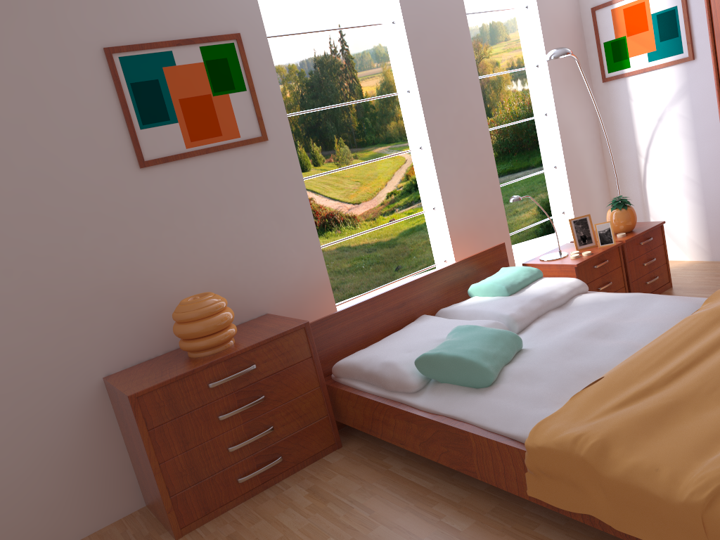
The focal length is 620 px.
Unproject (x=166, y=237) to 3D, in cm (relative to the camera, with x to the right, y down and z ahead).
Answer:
(-87, -15, 281)

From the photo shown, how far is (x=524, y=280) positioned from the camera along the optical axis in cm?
327

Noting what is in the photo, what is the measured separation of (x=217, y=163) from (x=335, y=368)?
3.63 feet

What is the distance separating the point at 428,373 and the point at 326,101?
370cm

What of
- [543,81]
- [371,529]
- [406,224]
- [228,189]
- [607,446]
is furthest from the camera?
[406,224]

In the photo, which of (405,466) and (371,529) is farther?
(405,466)

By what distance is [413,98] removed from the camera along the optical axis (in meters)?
3.67

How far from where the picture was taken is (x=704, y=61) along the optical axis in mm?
3896

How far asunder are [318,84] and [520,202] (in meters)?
2.37

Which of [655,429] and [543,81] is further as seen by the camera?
[543,81]

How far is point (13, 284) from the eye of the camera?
2.47 m

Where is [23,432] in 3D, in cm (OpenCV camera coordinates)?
(-135, 65, 250)

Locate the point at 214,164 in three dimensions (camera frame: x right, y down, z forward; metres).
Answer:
(-0.68, -0.50, 2.93)

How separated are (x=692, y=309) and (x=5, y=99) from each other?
9.60 ft

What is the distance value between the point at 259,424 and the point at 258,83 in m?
1.62

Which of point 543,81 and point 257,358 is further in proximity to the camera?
point 543,81

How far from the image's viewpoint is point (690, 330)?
2.36 metres

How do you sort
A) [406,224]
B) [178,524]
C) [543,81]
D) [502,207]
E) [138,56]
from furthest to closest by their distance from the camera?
[406,224] → [543,81] → [502,207] → [138,56] → [178,524]

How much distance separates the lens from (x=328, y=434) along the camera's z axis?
2.84 meters

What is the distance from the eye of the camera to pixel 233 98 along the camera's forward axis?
9.74 feet

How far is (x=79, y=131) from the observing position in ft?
8.50

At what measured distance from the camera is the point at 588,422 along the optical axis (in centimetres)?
191

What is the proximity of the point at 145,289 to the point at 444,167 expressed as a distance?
1896 millimetres
